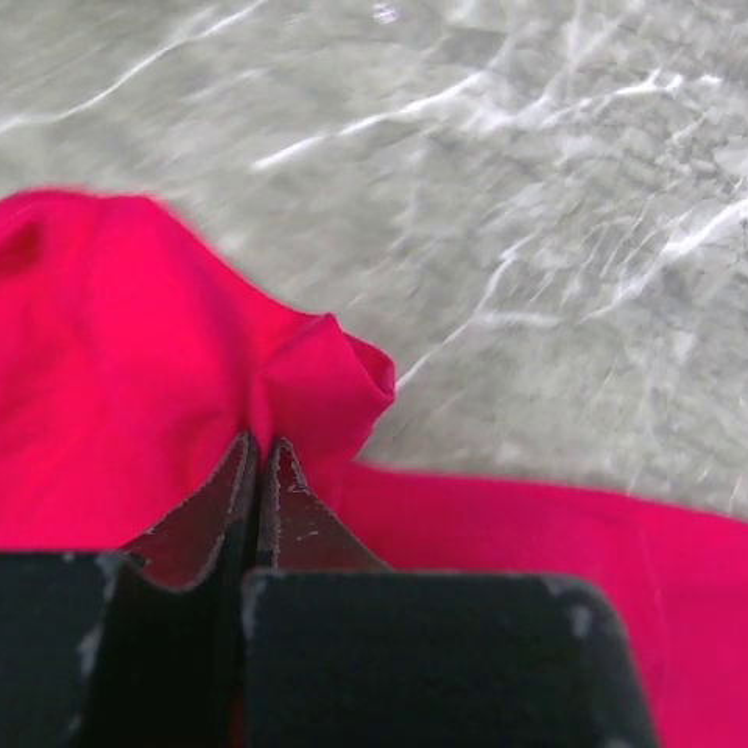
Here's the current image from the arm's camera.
> What's the depth of the red cloth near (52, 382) in this frame (centimetres)? A rough figure will do.
17 cm
> hand lined up w/ the red cloth to within 3.6 cm? Return a boolean.
false
